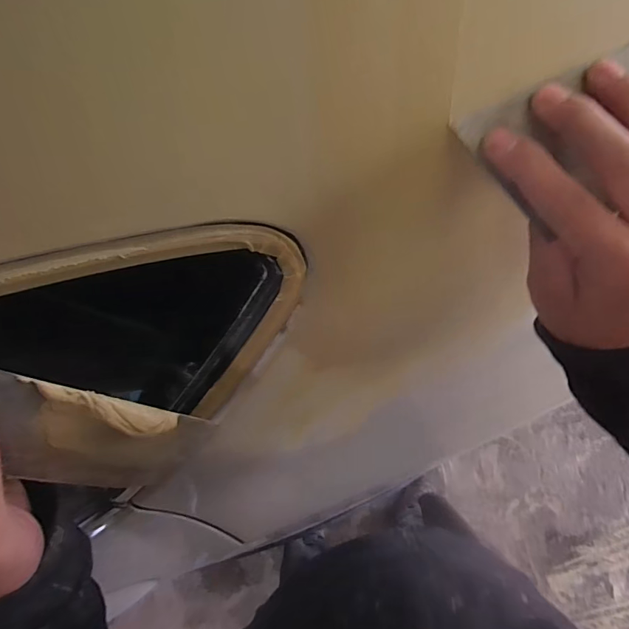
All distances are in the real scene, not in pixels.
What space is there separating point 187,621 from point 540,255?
1622mm

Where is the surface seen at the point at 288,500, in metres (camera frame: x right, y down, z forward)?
(-0.028, 0.194, 0.463)

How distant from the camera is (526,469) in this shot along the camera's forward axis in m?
1.533

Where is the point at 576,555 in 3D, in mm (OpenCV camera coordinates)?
(843, 779, 1485)

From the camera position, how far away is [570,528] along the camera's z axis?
1.499 metres

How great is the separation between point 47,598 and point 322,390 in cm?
21.2

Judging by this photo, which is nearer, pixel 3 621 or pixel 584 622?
pixel 3 621

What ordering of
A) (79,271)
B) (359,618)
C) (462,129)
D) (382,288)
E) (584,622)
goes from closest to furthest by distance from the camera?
(79,271), (462,129), (382,288), (359,618), (584,622)

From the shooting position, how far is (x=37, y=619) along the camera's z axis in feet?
0.806

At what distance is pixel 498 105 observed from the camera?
0.223m

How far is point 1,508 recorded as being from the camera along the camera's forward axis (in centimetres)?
21.1

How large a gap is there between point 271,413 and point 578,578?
161.5 cm

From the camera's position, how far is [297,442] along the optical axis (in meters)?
0.394

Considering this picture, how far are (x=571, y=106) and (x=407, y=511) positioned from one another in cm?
135.5

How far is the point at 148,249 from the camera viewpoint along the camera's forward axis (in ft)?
0.671

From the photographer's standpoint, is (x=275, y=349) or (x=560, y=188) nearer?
(x=560, y=188)

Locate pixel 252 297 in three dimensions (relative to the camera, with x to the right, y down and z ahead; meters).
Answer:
(-0.036, -0.010, 0.256)

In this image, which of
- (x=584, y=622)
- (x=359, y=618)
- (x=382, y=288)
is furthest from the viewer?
(x=584, y=622)

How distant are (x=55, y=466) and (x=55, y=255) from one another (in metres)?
0.125

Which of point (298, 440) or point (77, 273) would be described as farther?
point (298, 440)

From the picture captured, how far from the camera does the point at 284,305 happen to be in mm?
261

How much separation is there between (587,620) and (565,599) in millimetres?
79

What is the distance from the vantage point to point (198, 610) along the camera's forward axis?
1418 mm
